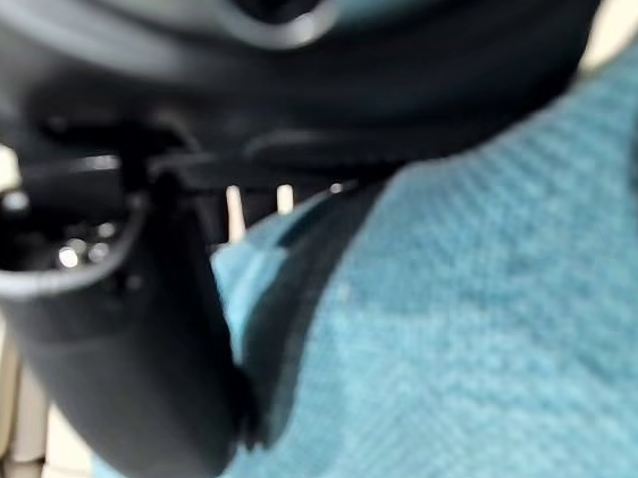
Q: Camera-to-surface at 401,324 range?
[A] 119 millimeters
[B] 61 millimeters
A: [B]
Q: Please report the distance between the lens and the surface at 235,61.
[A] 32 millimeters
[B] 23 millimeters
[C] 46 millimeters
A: [C]
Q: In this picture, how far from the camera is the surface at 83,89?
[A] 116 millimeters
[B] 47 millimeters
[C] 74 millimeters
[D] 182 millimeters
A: [B]
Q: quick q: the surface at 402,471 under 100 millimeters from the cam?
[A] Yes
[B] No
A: [A]
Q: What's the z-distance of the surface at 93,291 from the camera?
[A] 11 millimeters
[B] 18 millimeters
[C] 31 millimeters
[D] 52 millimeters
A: [D]
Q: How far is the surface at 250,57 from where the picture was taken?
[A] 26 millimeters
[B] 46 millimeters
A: [B]
